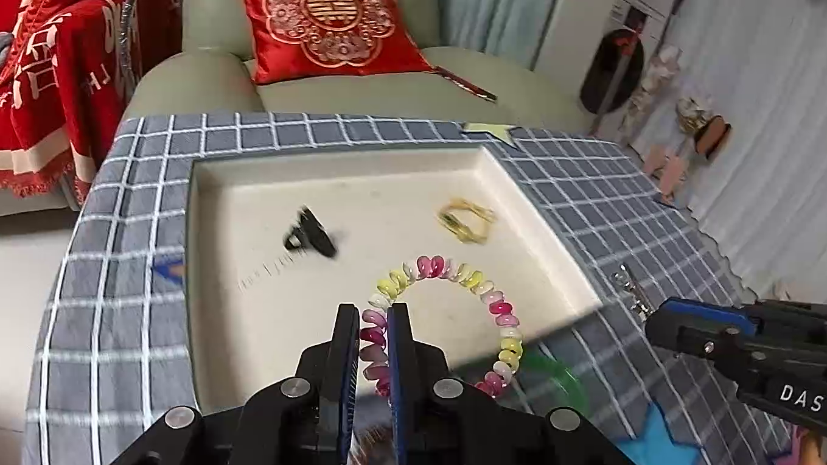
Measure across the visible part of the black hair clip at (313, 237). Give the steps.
True size ≈ 3.7 cm
Edges: (294, 227), (336, 250)
Apparent size = √((336 − 294)² + (250 − 227)²) = 48 px
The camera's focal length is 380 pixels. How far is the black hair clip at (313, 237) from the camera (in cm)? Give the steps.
Distance from the camera = focal length × true size ÷ apparent size = 380 × 3.7 ÷ 48 = 29.3 cm
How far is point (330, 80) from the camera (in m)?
0.737
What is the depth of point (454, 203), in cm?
34.9
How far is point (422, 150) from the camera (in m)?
0.358
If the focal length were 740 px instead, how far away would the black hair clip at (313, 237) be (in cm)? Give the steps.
Distance from the camera = focal length × true size ÷ apparent size = 740 × 3.7 ÷ 48 = 57.0 cm
